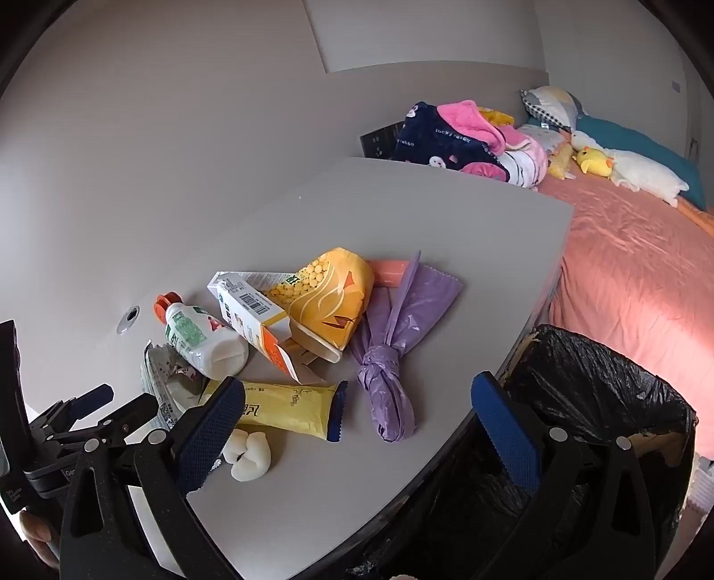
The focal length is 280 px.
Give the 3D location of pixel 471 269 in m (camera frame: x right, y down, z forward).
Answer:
(0.114, -0.031, 0.257)

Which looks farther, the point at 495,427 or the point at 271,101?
the point at 271,101

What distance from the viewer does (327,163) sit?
56.1cm

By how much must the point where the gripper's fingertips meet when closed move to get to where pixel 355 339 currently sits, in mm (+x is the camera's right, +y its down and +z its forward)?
(-2, -5, 92)

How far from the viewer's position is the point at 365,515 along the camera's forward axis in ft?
0.444

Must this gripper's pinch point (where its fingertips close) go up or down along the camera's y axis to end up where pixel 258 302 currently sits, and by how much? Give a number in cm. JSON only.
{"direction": "up", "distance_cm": 3.5}

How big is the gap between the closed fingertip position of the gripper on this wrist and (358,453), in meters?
0.078

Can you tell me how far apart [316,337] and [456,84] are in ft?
3.374

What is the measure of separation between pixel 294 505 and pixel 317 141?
24.12 inches

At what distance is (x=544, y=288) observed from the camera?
22.0 centimetres

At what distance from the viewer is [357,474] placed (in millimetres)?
156

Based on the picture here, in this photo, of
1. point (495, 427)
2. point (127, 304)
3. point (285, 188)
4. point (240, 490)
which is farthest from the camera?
point (285, 188)

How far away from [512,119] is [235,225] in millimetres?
940

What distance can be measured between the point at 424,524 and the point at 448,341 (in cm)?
18.4

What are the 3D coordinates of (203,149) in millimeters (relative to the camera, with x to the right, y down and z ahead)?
(-267, -263, 372)

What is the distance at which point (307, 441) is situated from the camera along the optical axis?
17.9cm

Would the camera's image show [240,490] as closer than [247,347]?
Yes

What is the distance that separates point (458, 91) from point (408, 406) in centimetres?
105.9

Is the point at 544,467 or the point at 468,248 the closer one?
the point at 544,467

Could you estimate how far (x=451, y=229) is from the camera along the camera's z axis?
0.307 m

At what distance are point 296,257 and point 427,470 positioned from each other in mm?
280

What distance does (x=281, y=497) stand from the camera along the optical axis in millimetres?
152

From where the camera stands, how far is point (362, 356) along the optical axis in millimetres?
214

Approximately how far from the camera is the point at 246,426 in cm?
19.4

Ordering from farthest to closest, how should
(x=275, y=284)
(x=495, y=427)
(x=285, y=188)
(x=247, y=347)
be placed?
(x=285, y=188) → (x=275, y=284) → (x=247, y=347) → (x=495, y=427)

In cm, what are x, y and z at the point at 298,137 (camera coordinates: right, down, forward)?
(-11.9, -33.6, 48.5)

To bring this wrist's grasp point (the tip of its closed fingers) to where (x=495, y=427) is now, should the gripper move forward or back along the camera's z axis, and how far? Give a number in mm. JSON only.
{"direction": "back", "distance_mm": 49}
